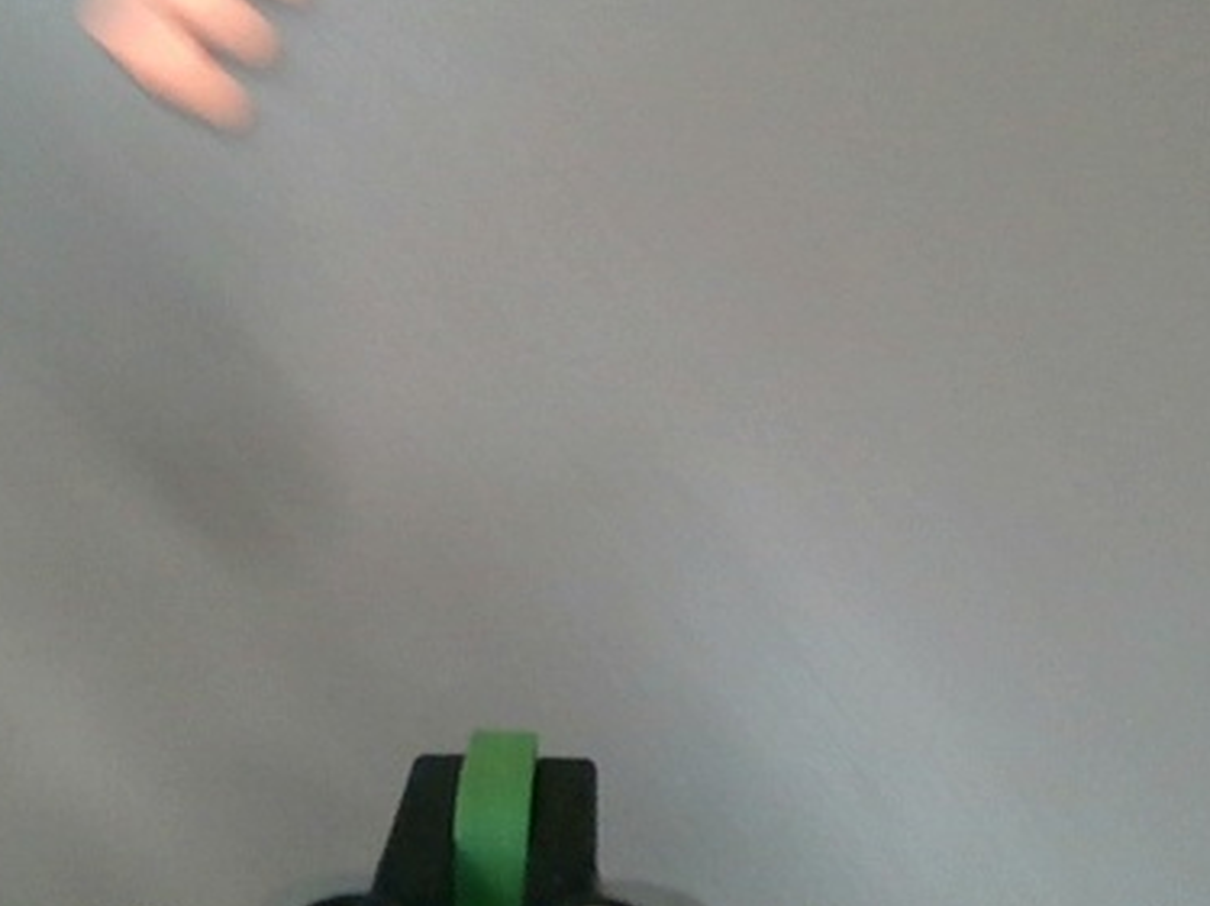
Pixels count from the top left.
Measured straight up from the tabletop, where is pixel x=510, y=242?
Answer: Its height is 0.0 centimeters.
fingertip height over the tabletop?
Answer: The tips are 7.2 centimeters up.
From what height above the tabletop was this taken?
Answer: The camera is at 22.5 centimeters.
